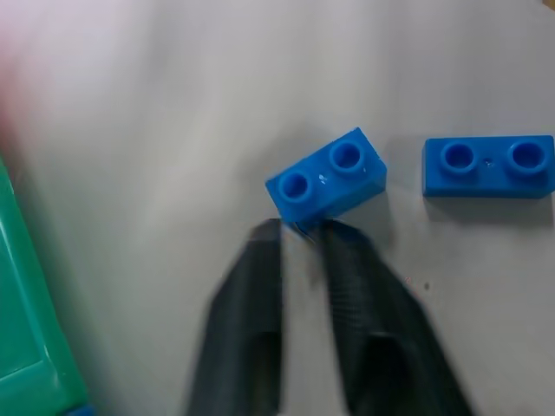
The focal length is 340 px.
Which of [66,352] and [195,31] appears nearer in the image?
[66,352]

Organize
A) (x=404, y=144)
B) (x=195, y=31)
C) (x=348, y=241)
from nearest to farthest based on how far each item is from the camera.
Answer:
1. (x=348, y=241)
2. (x=404, y=144)
3. (x=195, y=31)

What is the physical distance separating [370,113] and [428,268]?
0.181 ft

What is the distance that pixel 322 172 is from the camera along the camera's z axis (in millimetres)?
97

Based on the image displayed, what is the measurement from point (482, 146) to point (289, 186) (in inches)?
2.15

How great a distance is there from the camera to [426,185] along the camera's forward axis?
0.320ft

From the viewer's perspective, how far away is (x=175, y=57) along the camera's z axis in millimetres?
155

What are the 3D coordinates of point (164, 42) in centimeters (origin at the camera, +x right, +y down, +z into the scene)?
(-5.3, -7.9, 15.9)

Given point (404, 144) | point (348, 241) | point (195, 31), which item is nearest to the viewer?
point (348, 241)

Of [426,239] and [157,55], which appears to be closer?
[426,239]

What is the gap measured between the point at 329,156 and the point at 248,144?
4.6cm

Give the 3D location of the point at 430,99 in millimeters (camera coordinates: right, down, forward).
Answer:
(51, -36, 112)

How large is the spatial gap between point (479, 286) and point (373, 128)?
0.192 feet

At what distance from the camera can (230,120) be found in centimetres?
13.7

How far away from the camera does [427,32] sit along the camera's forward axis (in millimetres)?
119

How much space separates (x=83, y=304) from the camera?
0.438ft

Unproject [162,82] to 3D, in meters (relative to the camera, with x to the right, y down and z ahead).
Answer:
(-0.051, -0.057, 0.153)

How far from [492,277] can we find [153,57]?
0.16 m

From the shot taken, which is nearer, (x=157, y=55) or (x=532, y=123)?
(x=532, y=123)

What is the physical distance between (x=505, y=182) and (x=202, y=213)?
3.84 inches

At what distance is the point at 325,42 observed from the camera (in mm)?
132

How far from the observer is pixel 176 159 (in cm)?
14.0

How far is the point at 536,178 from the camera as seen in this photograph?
0.09 m
